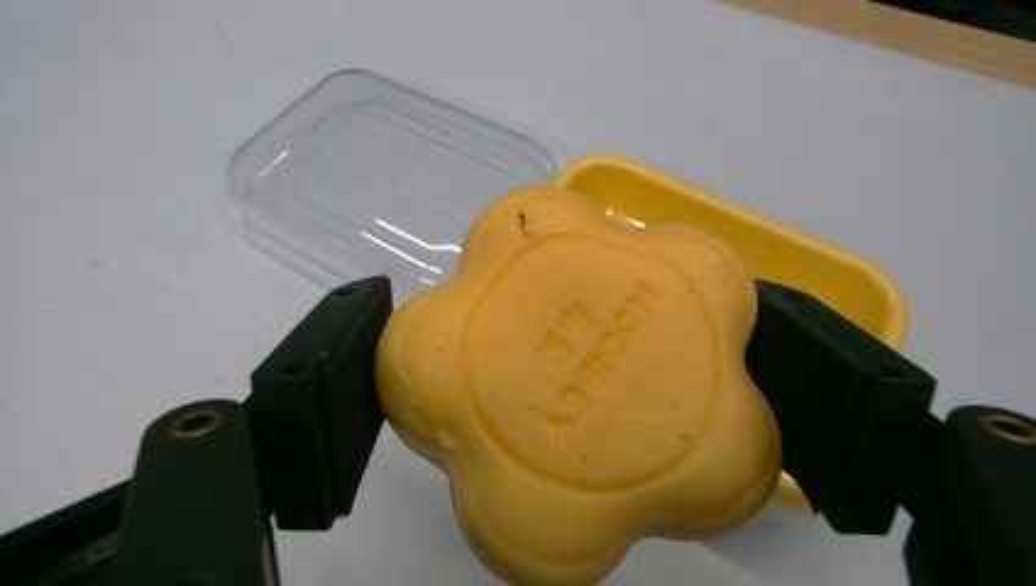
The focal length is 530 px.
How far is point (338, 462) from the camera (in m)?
0.070
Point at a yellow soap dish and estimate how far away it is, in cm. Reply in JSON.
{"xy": [783, 250], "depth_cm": 19.2}
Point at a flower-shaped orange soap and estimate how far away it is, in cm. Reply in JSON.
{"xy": [575, 391], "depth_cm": 7.1}
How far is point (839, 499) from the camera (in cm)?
7.1
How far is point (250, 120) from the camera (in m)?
0.272
